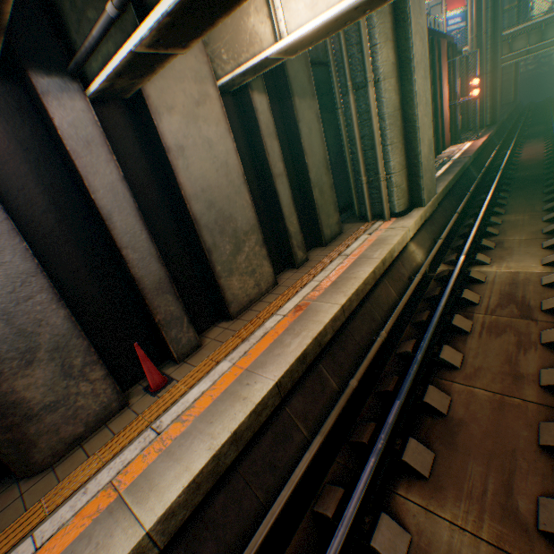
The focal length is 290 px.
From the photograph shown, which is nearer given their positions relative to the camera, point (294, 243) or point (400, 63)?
point (294, 243)

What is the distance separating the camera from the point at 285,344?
15.3 ft

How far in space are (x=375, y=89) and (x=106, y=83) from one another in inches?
269

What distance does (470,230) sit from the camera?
30.1 feet

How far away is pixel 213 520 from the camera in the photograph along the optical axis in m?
3.18

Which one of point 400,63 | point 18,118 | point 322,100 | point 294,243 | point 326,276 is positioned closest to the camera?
point 18,118

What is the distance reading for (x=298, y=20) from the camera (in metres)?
4.09

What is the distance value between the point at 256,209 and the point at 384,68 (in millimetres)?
5094

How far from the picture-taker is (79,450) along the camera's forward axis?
3766mm

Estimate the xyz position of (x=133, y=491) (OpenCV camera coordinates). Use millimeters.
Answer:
(-1537, 2302, 3043)

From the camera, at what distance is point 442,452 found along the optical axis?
12.3ft

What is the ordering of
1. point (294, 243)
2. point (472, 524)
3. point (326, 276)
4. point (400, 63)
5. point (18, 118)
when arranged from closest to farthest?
1. point (472, 524)
2. point (18, 118)
3. point (326, 276)
4. point (294, 243)
5. point (400, 63)

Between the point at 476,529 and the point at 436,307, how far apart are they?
422 centimetres

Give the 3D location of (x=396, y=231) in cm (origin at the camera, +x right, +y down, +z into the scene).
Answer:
(326, -125, 790)

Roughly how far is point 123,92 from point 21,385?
4087 mm

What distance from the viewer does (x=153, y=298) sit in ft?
14.9

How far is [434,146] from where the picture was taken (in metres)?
16.5

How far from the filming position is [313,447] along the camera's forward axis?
157 inches

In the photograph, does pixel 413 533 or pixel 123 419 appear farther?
pixel 123 419

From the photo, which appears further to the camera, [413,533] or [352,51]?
[352,51]

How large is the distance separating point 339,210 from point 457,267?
4.64 m

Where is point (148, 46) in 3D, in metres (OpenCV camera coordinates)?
(-1.34, -2.39, 2.96)

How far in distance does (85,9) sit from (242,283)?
4.47 m
